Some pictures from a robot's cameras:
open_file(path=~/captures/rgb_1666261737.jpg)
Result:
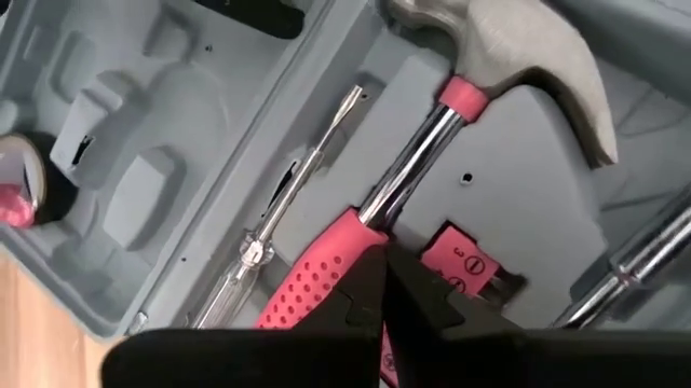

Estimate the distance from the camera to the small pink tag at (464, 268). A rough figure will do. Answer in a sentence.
It's 10 cm away.
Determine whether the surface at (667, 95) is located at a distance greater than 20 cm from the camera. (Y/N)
N
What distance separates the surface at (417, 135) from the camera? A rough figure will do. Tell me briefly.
Roughly 10 cm.
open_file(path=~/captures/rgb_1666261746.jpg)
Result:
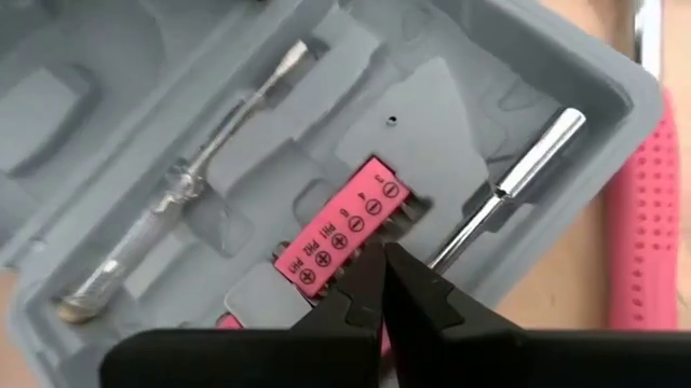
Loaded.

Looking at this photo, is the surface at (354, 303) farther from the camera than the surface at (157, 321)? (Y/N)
N
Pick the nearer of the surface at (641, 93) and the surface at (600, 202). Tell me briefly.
The surface at (641, 93), it seems.
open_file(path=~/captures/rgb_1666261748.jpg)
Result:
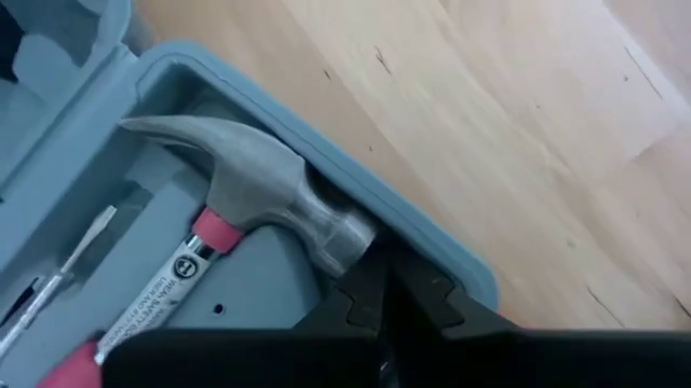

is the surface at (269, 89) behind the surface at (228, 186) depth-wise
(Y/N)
Y
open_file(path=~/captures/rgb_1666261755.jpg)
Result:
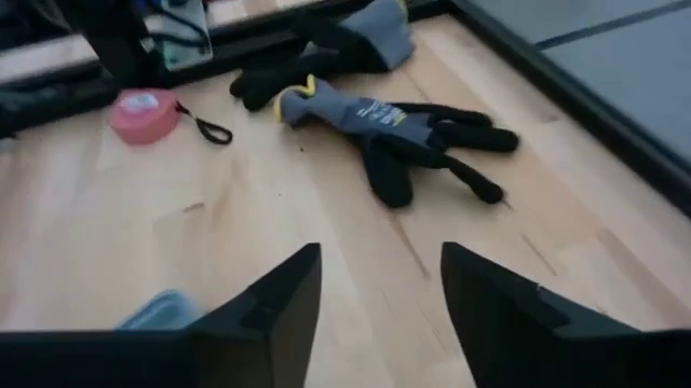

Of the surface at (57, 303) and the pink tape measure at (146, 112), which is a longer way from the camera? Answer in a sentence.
The farther one is the pink tape measure at (146, 112).
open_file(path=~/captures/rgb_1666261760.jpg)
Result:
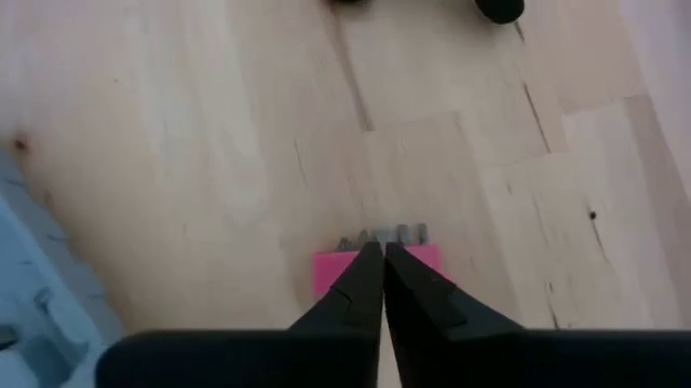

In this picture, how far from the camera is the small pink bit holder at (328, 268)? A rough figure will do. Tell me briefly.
14 cm from the camera.
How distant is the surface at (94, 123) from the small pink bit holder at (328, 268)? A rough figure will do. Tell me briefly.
Looks like 12 cm.
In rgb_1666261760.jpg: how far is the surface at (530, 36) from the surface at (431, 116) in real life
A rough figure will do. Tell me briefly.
About 6 cm apart.
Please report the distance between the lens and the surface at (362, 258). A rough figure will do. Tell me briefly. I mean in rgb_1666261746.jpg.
9 cm, roughly.
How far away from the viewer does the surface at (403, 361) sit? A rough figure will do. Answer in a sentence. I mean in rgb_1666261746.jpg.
It's about 8 cm away.
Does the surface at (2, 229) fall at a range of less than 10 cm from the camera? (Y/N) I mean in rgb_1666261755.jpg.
N
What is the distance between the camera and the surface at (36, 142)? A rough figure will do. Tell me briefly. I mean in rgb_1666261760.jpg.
Roughly 15 cm.
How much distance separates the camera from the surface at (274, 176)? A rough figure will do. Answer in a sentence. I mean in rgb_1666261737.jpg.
It's about 12 cm away.
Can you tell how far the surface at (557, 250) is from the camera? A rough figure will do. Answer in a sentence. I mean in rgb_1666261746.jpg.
Its depth is about 13 cm.
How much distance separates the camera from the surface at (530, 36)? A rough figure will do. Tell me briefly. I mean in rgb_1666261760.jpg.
Somewhere near 16 cm.
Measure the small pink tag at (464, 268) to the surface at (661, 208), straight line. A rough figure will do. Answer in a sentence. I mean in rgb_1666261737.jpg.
It's about 5 cm.
